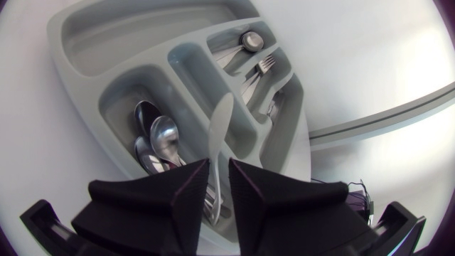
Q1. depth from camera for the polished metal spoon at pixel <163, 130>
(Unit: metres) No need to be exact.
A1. Around 0.13 m.

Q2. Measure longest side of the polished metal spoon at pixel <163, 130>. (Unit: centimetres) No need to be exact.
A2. I'd guess 4 cm.

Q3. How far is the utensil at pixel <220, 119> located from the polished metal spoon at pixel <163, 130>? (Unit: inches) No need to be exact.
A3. It's about 2 in.

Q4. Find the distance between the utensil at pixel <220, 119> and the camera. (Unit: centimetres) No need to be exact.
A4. Somewhere near 11 cm.

